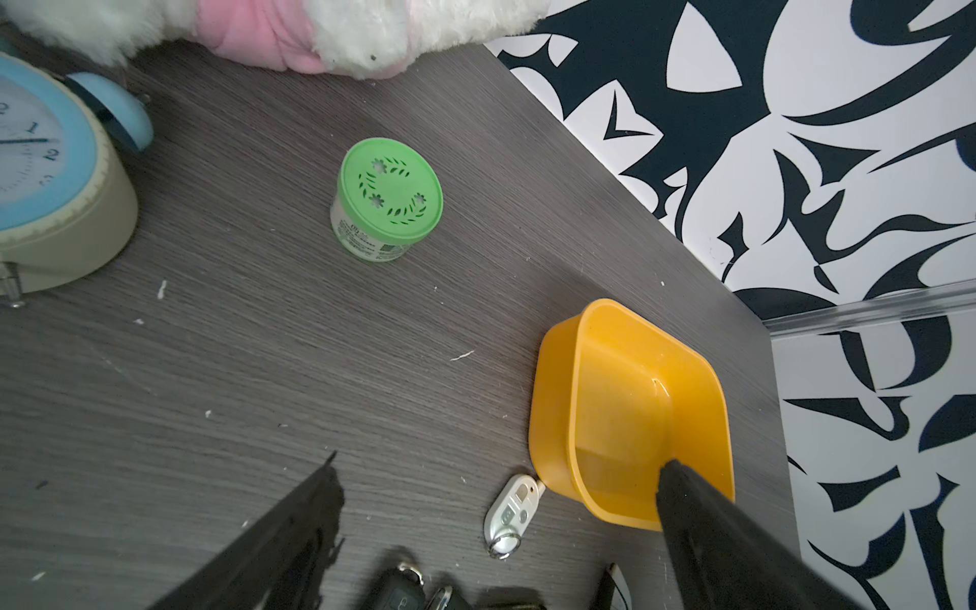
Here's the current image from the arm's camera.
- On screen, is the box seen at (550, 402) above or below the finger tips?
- In the frame, the box seen at (550, 402) is above the finger tips.
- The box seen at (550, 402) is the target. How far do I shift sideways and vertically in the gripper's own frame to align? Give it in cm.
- The alignment correction needed for the box seen at (550, 402) in the tool frame is 4.5 cm to the right and 11.0 cm down.
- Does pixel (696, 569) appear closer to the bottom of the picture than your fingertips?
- Yes.
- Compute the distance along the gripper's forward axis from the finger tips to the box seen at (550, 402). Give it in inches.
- Roughly 5.8 in ahead of the tips.
